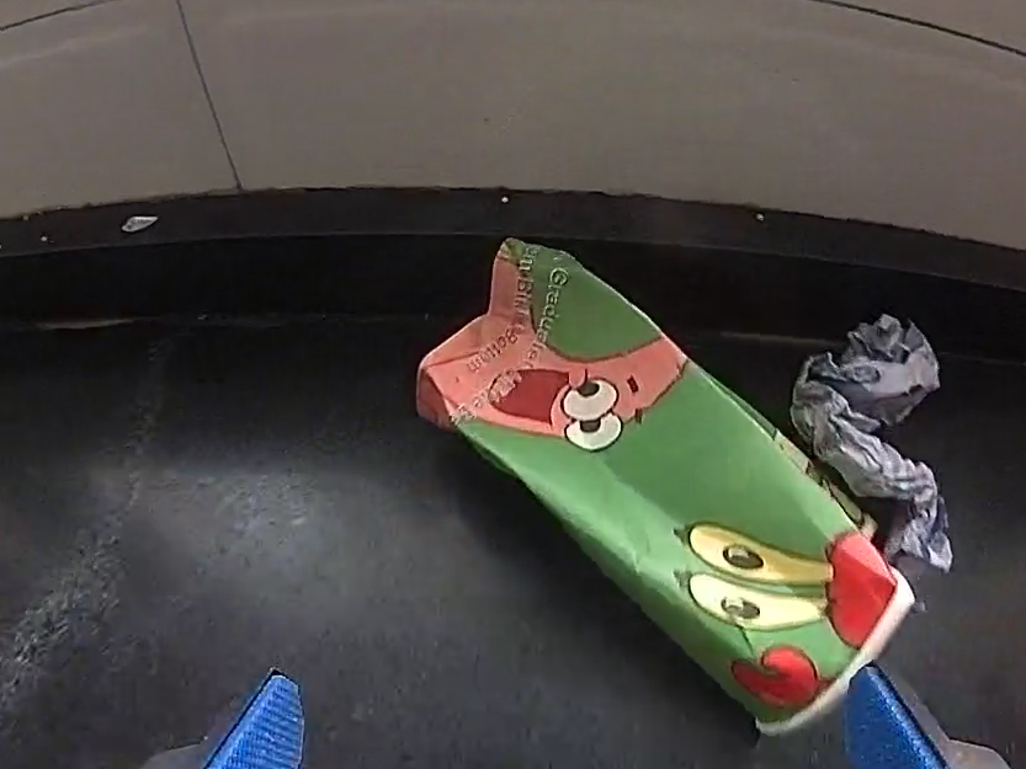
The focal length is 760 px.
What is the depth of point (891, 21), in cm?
14.6
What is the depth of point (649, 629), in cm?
19.8
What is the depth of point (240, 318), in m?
0.230
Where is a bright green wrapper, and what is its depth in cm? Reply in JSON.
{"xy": [689, 500], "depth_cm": 17.3}
